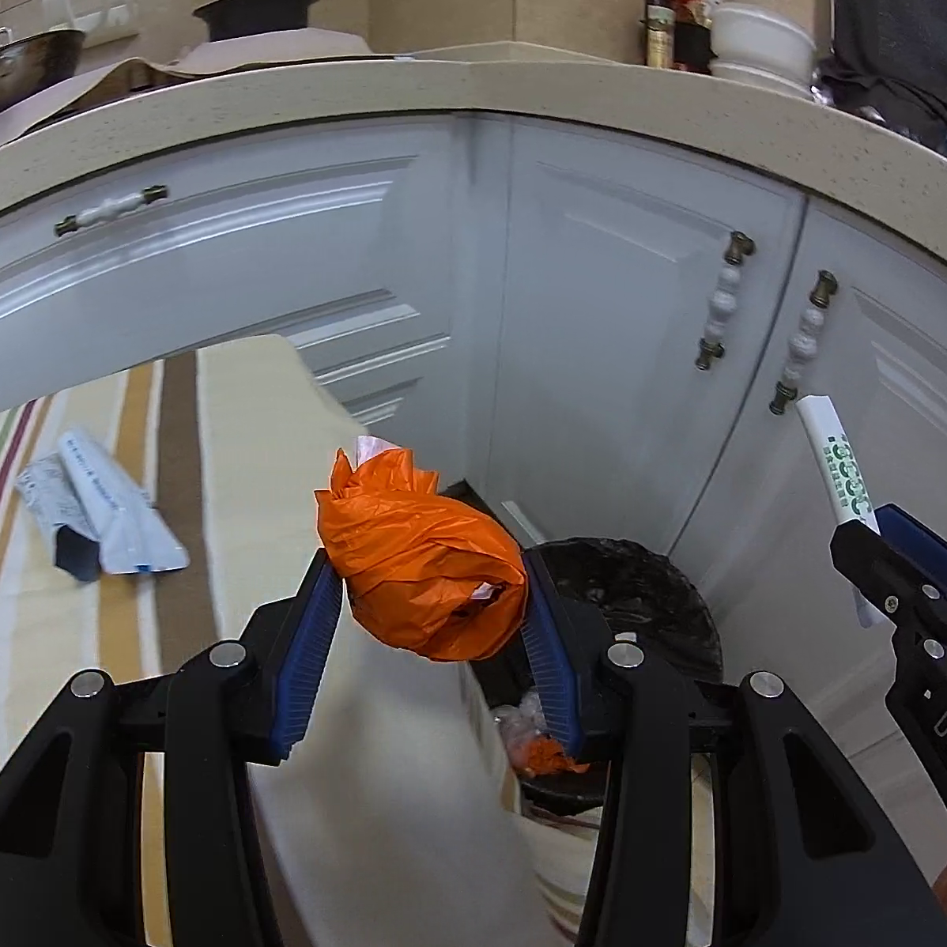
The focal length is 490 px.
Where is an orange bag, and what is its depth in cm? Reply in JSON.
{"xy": [413, 554], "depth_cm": 10.0}
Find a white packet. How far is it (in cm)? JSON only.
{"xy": [136, 544], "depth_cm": 18.8}
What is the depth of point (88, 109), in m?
0.30
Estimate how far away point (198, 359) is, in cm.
34.3
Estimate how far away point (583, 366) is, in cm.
51.8
